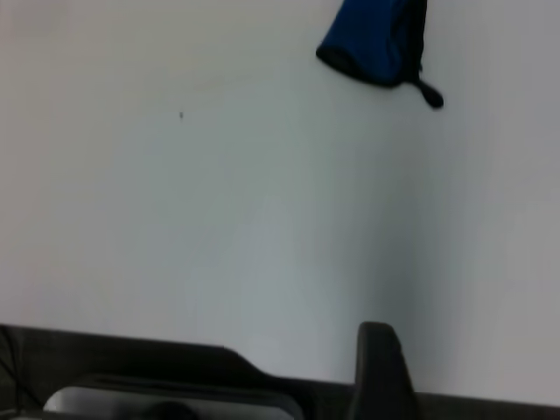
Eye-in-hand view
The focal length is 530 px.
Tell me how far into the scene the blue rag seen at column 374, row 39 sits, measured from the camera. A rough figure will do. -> 0.54 m.
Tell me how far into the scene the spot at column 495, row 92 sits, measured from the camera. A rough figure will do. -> 0.54 m.
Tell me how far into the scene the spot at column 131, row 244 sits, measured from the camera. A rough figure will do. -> 0.56 m.
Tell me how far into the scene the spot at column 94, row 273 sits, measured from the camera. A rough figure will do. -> 0.56 m.
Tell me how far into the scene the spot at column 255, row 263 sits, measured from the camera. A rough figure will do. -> 0.55 m.
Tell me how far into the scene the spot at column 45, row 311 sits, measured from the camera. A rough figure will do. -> 0.56 m.
